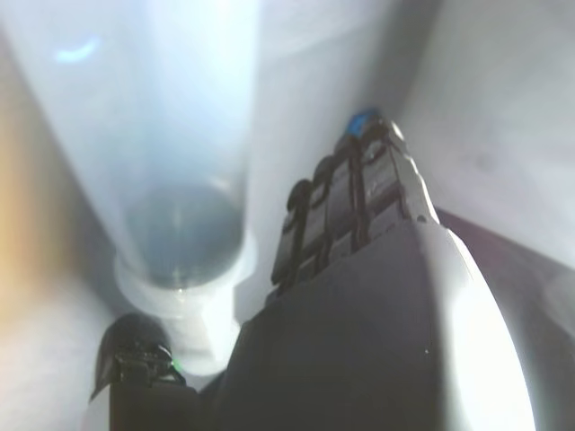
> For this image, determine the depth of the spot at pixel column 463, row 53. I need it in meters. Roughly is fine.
0.27
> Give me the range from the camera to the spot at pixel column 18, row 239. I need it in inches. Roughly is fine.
6
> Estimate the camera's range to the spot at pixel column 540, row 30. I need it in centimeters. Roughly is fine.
22
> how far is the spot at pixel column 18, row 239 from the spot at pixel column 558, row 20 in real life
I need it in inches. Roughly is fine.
15
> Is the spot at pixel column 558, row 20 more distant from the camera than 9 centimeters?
Yes
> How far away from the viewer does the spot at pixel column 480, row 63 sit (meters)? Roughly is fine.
0.27
